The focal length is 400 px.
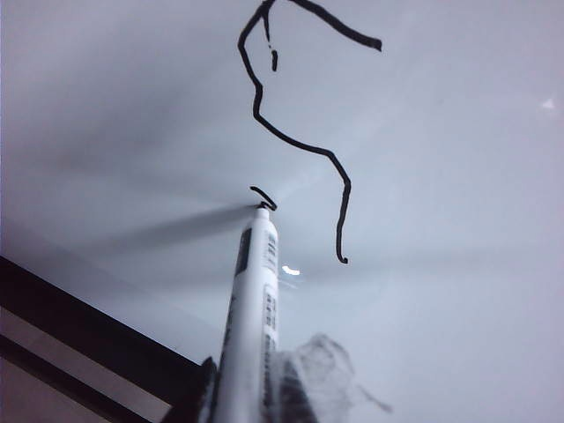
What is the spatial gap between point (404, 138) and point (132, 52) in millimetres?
112

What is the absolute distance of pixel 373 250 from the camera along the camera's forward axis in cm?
17.6

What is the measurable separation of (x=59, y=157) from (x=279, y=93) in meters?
0.15

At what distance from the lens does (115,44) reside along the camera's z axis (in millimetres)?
163

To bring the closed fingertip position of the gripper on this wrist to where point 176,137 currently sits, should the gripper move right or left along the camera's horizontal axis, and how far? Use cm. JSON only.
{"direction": "left", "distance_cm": 4.1}

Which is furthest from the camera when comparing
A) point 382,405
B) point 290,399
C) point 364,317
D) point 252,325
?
point 382,405

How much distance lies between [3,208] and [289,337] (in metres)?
0.24

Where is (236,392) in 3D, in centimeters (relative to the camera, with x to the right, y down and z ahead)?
(-1.1, 4.0, 8.7)

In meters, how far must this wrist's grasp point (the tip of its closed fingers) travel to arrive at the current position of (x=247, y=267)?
0.04

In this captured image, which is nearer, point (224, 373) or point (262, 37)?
point (224, 373)

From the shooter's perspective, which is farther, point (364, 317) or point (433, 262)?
point (364, 317)

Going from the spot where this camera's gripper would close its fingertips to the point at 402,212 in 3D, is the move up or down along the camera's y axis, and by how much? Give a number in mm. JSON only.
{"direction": "up", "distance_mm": 36}

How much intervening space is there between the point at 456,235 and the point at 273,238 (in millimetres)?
69

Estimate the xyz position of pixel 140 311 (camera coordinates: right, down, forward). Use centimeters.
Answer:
(-11.9, 8.2, 32.5)

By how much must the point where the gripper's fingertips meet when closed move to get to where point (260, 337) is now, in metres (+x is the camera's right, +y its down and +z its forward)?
(0.002, -0.004, 0.007)

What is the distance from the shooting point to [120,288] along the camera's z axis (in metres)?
0.31

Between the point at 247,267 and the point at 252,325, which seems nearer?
the point at 252,325

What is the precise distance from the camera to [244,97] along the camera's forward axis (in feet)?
0.50

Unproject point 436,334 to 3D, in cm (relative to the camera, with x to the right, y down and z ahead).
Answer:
(7.2, 5.9, 19.3)

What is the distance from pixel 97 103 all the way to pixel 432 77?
0.15 m

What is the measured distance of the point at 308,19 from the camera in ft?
0.41

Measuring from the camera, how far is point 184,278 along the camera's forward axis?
26.2 centimetres

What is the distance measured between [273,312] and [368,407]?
194 mm

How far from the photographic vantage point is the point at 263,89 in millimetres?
147

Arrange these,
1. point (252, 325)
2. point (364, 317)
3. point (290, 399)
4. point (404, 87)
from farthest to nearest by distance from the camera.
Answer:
point (364, 317), point (404, 87), point (252, 325), point (290, 399)

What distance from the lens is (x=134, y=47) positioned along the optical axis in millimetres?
160

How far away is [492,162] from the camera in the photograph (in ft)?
0.43
